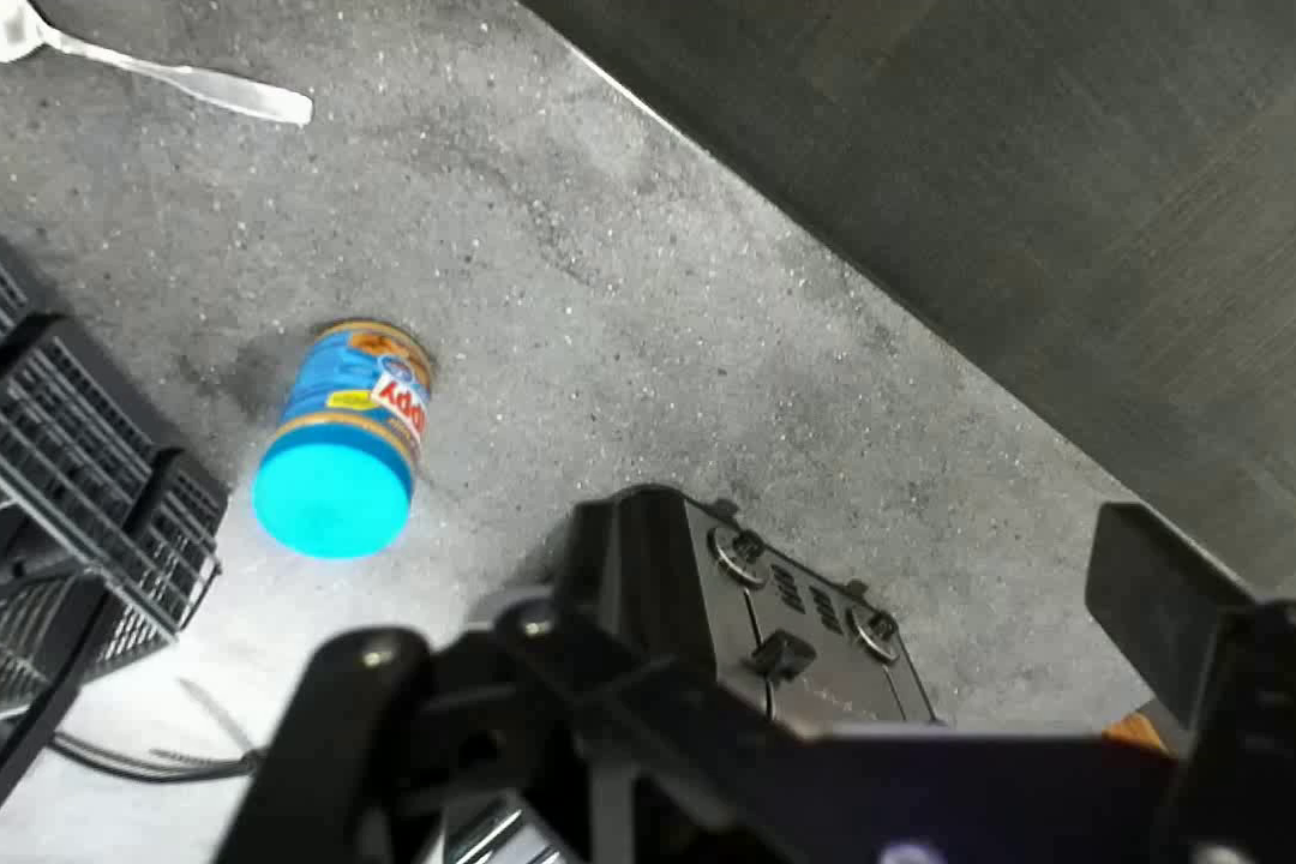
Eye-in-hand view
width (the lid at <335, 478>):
7.0 cm
